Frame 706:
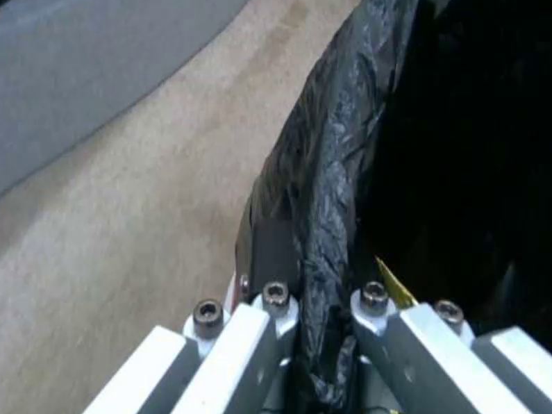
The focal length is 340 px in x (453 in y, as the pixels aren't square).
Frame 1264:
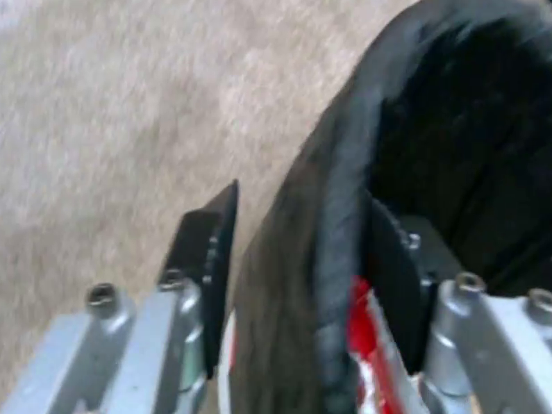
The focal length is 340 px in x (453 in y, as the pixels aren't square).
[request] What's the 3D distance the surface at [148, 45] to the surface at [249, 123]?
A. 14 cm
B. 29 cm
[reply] A
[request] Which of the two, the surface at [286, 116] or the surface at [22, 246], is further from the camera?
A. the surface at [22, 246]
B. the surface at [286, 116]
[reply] B
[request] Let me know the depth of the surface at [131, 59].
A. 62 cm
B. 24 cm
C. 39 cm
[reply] C
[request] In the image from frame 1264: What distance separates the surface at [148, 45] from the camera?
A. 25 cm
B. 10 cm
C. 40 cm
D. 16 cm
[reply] C
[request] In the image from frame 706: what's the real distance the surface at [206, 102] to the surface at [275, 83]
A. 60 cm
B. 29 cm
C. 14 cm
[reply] C
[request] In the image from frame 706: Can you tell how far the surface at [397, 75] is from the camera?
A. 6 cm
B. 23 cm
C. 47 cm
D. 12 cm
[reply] D
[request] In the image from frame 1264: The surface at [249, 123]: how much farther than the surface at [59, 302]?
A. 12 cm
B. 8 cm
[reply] A
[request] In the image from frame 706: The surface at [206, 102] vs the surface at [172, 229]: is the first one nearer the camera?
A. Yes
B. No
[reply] B
